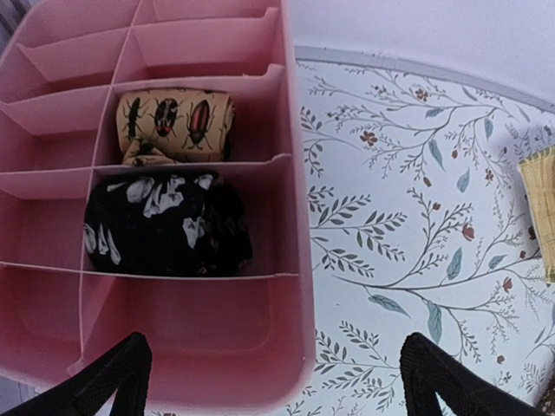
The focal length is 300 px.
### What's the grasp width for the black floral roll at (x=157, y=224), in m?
roughly 0.052 m

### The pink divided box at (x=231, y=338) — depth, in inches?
Estimated at 7.5 in.

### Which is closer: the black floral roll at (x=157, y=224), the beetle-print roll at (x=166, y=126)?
The black floral roll is nearer the lens.

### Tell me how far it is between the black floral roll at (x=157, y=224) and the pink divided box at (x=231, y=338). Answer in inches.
~4.1 in

